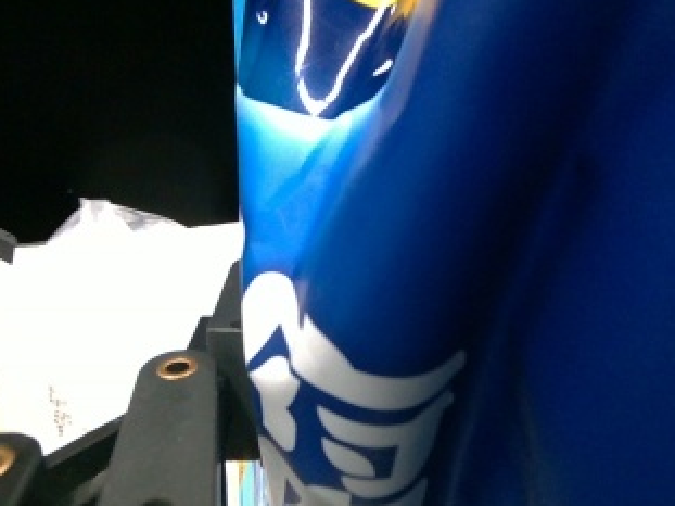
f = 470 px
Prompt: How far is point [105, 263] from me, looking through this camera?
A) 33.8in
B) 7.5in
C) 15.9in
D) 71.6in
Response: C) 15.9in

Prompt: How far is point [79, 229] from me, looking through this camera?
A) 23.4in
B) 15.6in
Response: B) 15.6in

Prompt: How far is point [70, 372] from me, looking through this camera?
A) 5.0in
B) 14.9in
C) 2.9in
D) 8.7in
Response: B) 14.9in

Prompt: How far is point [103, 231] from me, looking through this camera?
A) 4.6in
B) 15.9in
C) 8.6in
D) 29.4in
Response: B) 15.9in

